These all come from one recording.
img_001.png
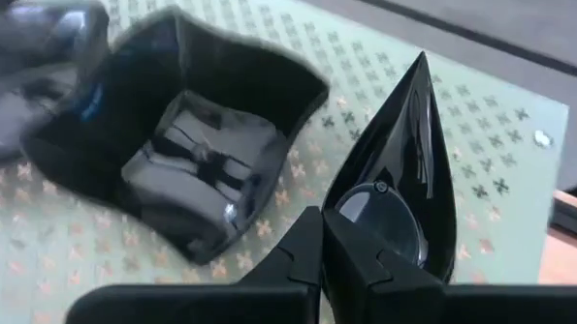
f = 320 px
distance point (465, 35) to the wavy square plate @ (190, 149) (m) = 1.712
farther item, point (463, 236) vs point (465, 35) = point (465, 35)
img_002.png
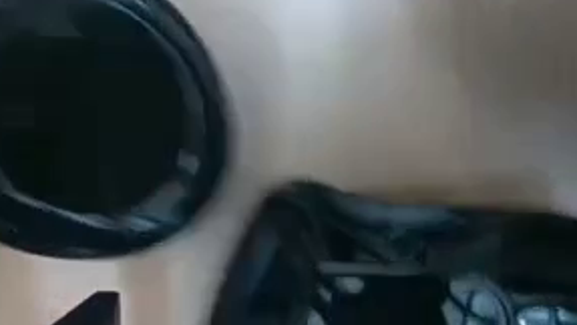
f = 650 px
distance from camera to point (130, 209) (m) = 0.106
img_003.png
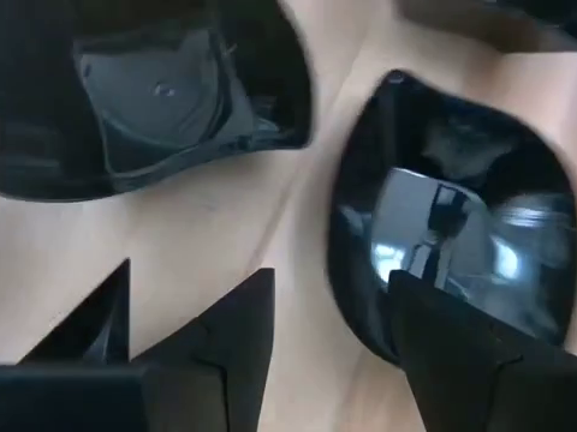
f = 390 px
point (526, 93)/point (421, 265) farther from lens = point (526, 93)
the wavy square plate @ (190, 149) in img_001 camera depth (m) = 0.144
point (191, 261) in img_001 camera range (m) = 0.134
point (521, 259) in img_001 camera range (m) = 0.133
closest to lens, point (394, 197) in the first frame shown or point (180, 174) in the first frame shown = point (394, 197) in the first frame shown
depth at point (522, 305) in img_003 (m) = 0.124
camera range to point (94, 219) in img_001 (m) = 0.143
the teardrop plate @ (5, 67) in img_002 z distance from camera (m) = 0.094
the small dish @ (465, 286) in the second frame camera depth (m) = 0.104
